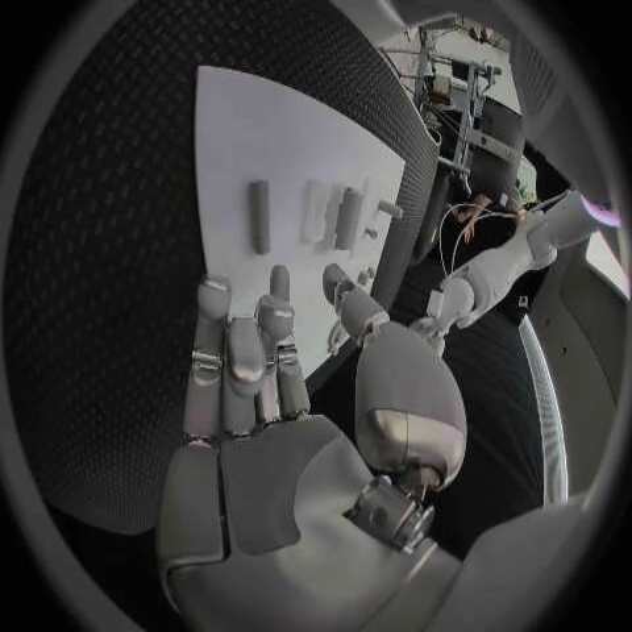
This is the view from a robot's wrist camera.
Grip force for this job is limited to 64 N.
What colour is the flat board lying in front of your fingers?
The board is white.

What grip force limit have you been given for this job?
The grip force limit is 64 N.

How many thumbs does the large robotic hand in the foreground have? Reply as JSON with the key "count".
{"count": 1}

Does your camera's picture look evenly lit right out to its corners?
No, the corners are black, with a dark rounded border around the view.

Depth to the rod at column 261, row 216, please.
Around 13.1 centimetres

